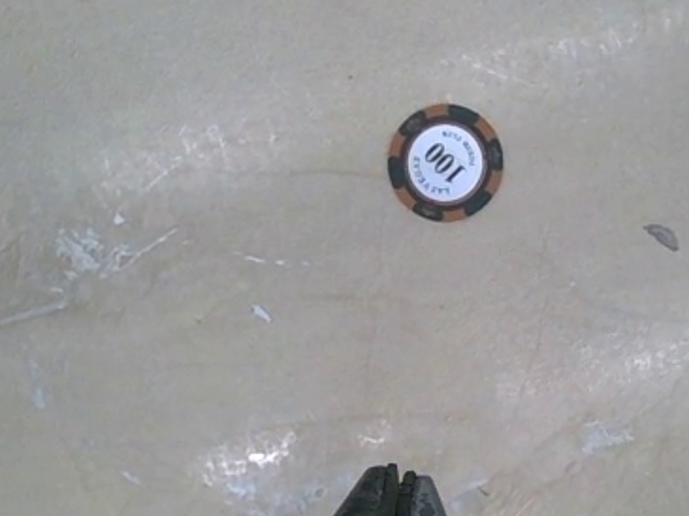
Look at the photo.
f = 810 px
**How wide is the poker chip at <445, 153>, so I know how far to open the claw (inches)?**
Probably around 1.6 inches.

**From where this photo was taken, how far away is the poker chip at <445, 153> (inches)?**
Maybe 11.0 inches.

